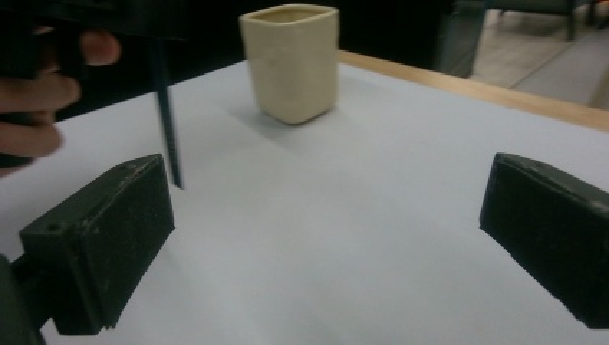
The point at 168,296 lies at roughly 7.7 inches from the camera.
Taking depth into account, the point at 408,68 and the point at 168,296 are 19.1 inches apart.
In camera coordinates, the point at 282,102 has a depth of 13.0 inches.
